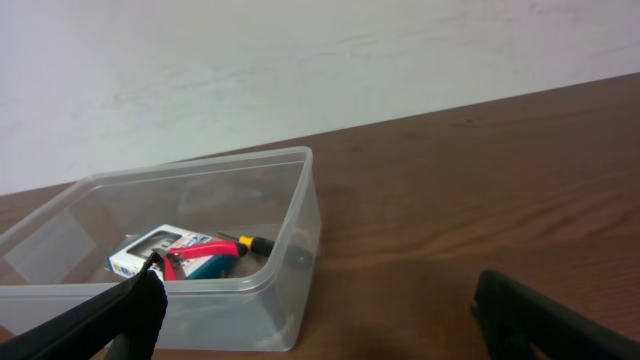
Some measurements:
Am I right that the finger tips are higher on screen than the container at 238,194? no
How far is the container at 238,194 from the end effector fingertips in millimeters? around 329 mm
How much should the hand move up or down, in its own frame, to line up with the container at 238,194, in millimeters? down 116 mm
